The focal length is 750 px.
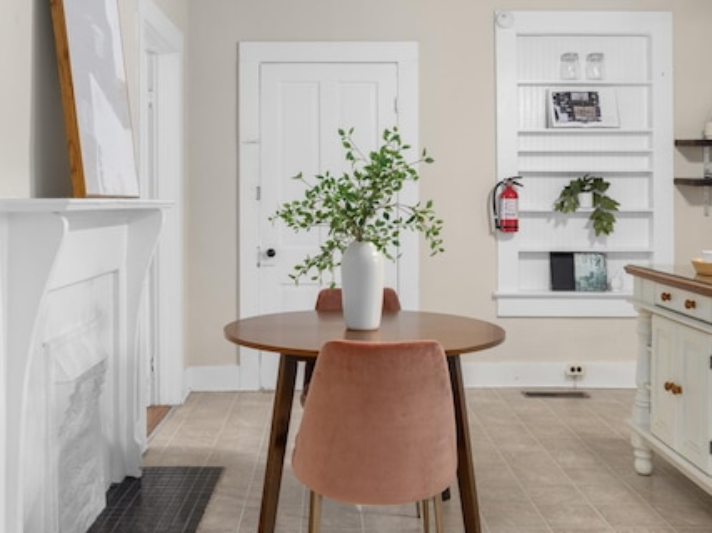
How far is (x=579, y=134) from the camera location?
15.3 ft

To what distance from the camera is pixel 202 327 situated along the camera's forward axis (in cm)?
477

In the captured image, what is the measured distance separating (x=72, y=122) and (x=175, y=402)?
241cm

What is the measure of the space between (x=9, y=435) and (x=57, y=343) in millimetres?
400

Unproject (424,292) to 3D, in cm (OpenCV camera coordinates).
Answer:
(44, 16, 474)

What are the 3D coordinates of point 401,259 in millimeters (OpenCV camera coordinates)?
(287, -49, 4713)

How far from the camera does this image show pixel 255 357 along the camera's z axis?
4757 mm

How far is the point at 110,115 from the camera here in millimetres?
2723

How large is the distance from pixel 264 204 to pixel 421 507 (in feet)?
8.26

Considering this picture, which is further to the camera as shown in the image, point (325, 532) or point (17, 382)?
point (325, 532)

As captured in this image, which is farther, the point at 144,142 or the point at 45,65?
the point at 144,142

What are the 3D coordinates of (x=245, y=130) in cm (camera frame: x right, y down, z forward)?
(-68, -85, 466)

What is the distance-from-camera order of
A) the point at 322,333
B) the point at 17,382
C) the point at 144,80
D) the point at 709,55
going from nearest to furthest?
the point at 17,382 < the point at 322,333 < the point at 144,80 < the point at 709,55

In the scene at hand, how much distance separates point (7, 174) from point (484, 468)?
2.25 meters

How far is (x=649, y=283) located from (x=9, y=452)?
2.44 metres

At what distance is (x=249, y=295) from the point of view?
4730 millimetres

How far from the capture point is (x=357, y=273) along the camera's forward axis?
8.11 ft

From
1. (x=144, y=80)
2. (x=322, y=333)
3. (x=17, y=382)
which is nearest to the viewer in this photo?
(x=17, y=382)

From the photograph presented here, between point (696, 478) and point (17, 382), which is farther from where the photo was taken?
point (696, 478)

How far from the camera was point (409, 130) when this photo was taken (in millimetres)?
4647

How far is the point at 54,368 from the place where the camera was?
2.36 m

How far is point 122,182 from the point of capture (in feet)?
9.16

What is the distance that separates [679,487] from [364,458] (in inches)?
69.3
